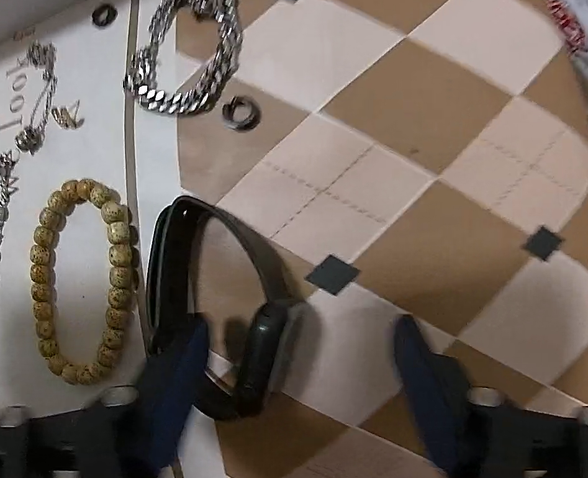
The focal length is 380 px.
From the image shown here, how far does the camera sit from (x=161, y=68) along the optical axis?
144 millimetres

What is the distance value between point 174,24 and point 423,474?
0.716ft

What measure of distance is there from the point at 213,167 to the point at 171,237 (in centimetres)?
3.1

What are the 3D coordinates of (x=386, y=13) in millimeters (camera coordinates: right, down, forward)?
(38, -92, 134)

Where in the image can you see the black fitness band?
(254,298)

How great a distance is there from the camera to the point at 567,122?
0.124 meters

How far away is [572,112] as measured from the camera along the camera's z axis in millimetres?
124

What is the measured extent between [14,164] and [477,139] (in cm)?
21.0

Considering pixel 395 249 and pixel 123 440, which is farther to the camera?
pixel 395 249

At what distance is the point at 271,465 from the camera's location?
13.5 centimetres

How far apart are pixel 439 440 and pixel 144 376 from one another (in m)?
0.070

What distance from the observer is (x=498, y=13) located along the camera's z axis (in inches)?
5.04

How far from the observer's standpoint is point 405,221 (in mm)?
132

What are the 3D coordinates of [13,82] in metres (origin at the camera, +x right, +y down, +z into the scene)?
(-0.153, -0.083, 0.154)

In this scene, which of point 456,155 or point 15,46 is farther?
point 15,46

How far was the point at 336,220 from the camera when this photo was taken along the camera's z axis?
0.443ft

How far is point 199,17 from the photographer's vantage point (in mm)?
143
